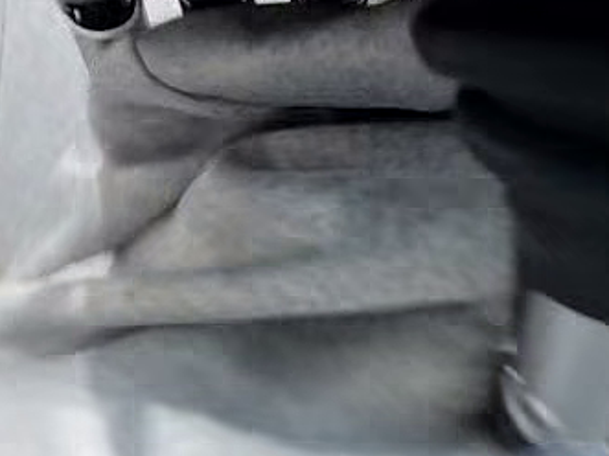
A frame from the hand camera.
the depth at point (488, 168)?
Approx. 8 cm.
how far away is point (589, 440) from the camera in this shot
Approx. 10 cm.
If I drew a straight line from point (534, 265) to point (589, 440), how long would it be?
Approx. 3 cm.
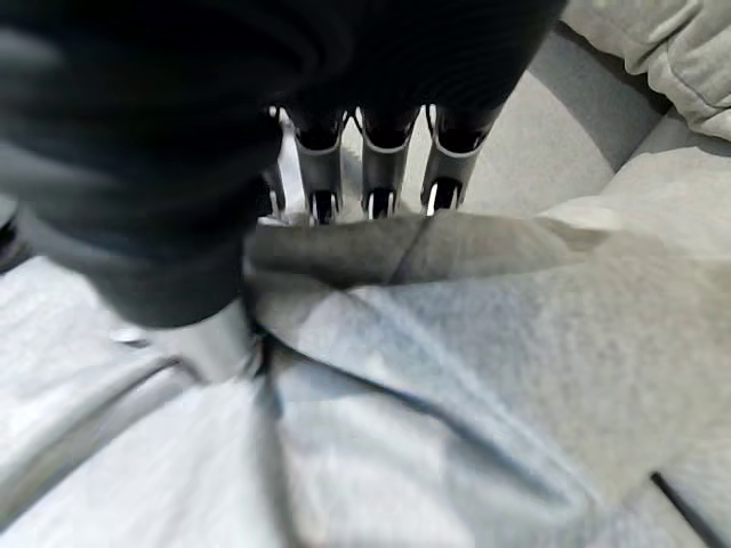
the depth at point (717, 37)?
Approx. 25 cm.
how far away is point (121, 258) from the camera in this shot
Approx. 6 cm.
If I drew a straight line from point (667, 160) to point (586, 329), how long would it be?
Approx. 38 cm.
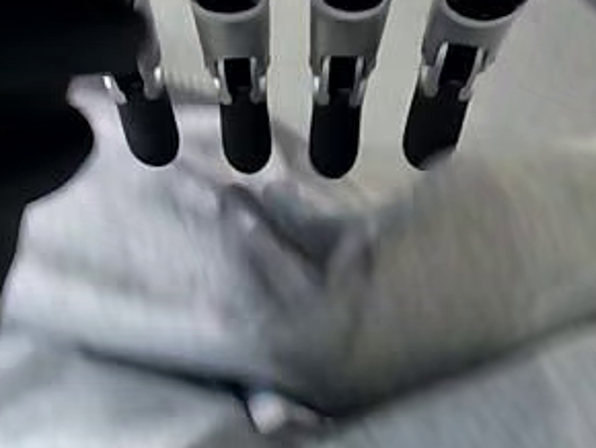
the depth at point (317, 130)?
Approx. 18 cm.
how far away is point (280, 272) from the camera in this shot
Approx. 15 cm.
If I drew a straight line from point (241, 38) to point (317, 130), how long would it be?
Approx. 4 cm.
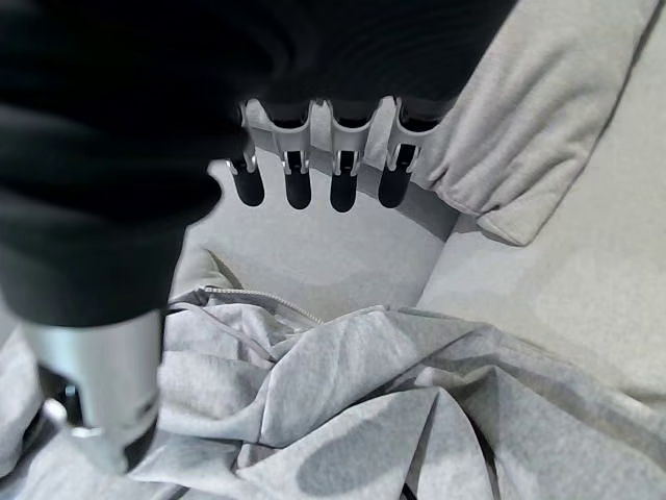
the depth at point (411, 267)?
Approx. 50 cm.
how far away is point (559, 116) from the camera in this shot
Approx. 32 cm.
If I drew a straight line from point (480, 306) to point (622, 268), how long would it be?
Approx. 13 cm.
